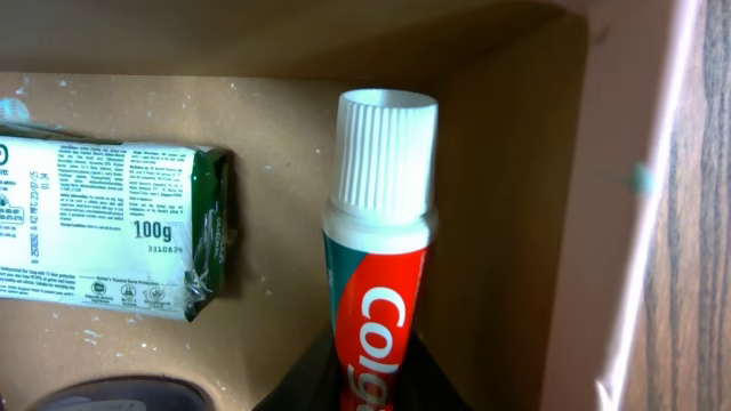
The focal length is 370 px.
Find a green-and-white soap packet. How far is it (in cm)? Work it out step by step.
Location: (103, 223)
Opposite edges: (104, 307), (116, 144)
Apparent span = sqrt((116 - 104)^2 + (307 - 144)^2) = 163 px
True span: about 4.7 cm
Depth = focal length * true span / apparent span = 370 * 4.7 / 163 = 10.7 cm
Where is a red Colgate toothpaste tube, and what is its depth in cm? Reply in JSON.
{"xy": [379, 264], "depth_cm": 6.2}
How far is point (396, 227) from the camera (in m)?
0.062
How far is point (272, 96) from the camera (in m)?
0.131
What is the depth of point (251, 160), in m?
0.136
